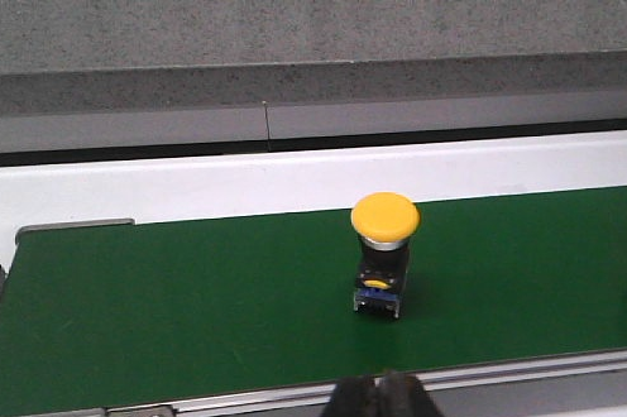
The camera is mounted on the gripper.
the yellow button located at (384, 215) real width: 36 mm.
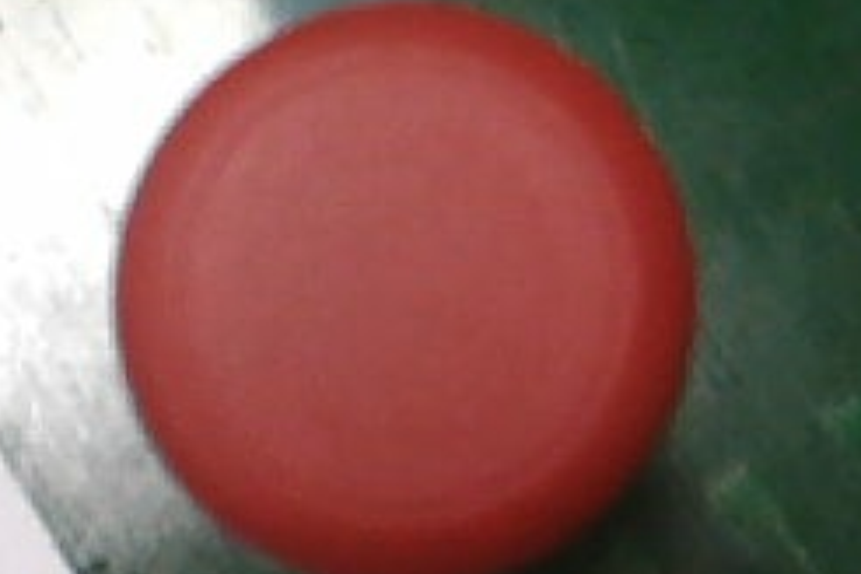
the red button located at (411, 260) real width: 35 mm.
